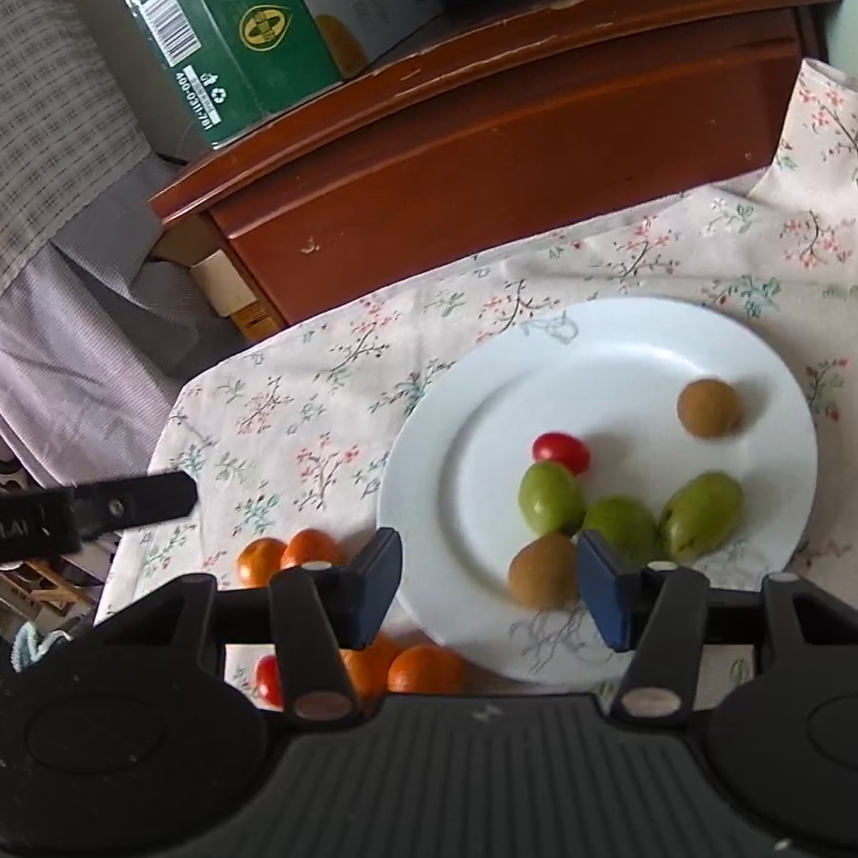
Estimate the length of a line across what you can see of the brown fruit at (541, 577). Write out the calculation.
Actual size ≈ 2.9 cm
Edges: (540, 537), (542, 611)
Size in the image = √((542 − 540)² + (611 − 537)²) = 74 px
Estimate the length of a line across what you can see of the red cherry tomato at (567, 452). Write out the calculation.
Actual size ≈ 2.6 cm
Edges: (534, 441), (589, 460)
Size in the image = √((589 − 534)² + (460 − 441)²) = 58 px
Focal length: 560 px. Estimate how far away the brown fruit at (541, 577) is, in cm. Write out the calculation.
Distance from the camera = focal length × actual size / size in the image = 560 × 2.9 / 74 = 21.9 cm
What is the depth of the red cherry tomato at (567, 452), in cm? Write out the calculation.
Distance from the camera = focal length × actual size / size in the image = 560 × 2.6 / 58 = 25.1 cm
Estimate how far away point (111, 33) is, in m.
0.496
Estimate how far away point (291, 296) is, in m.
0.415
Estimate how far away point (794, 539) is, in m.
0.180
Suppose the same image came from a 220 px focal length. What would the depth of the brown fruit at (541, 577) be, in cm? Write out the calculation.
Distance from the camera = focal length × actual size / size in the image = 220 × 2.9 / 74 = 8.6 cm
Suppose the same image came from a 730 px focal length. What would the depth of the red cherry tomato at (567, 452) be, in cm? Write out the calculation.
Distance from the camera = focal length × actual size / size in the image = 730 × 2.6 / 58 = 32.7 cm
